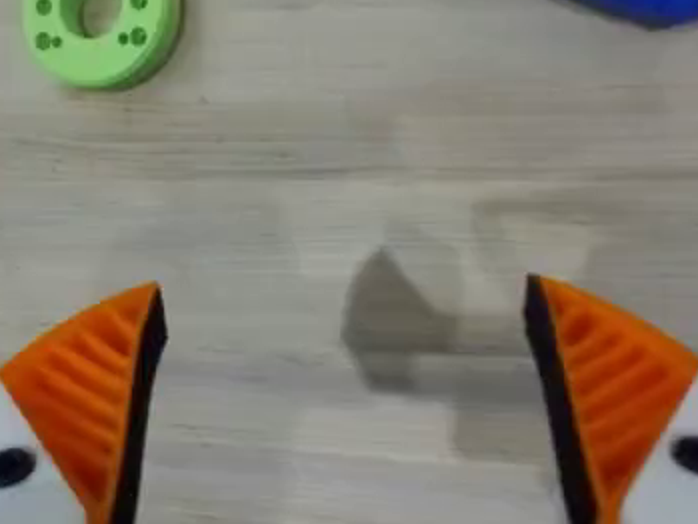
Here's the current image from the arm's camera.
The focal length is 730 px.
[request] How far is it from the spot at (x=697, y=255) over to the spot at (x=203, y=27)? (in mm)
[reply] 280
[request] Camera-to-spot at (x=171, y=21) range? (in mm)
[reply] 389
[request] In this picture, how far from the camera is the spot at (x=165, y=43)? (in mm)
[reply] 393
